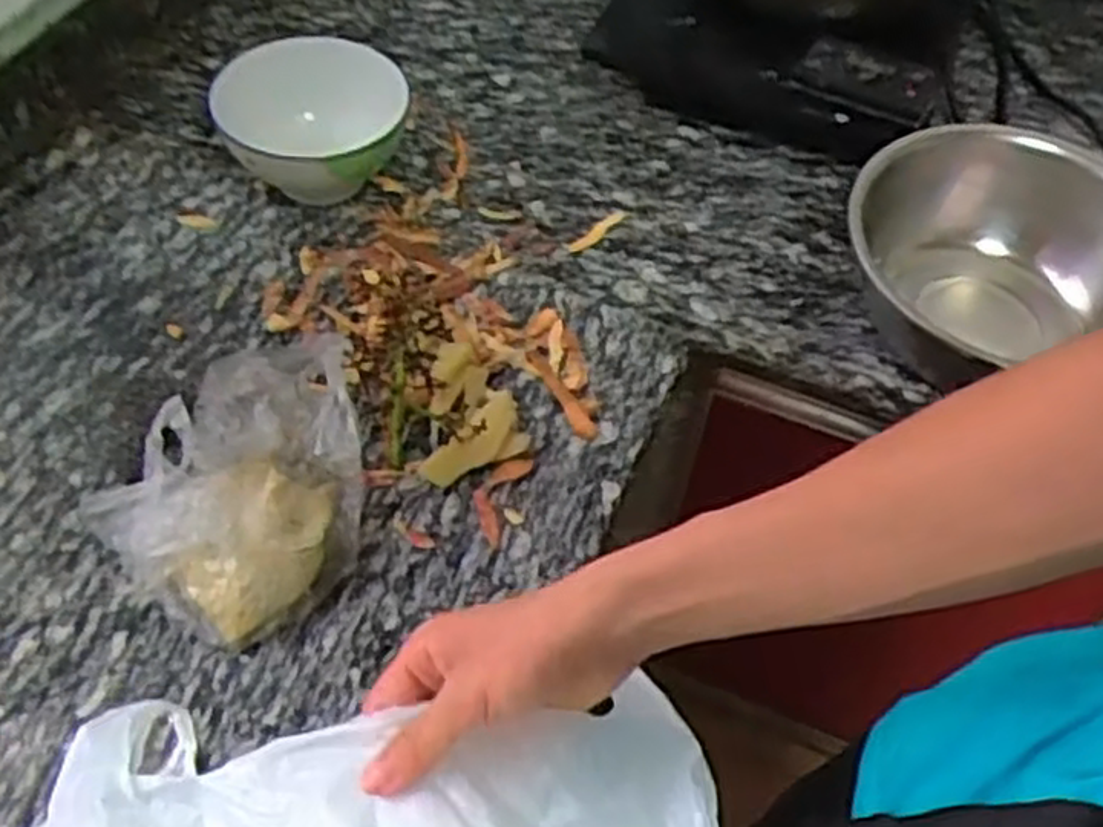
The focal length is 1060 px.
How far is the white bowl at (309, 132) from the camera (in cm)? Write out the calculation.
Edges: (207, 105), (409, 105)
Real span ≈ 16.2 cm
Span in pixels = 409 - 207 = 202 px
Depth = focal length · real span / span in pixels = 1060 · 16.2 / 202 = 85.0 cm
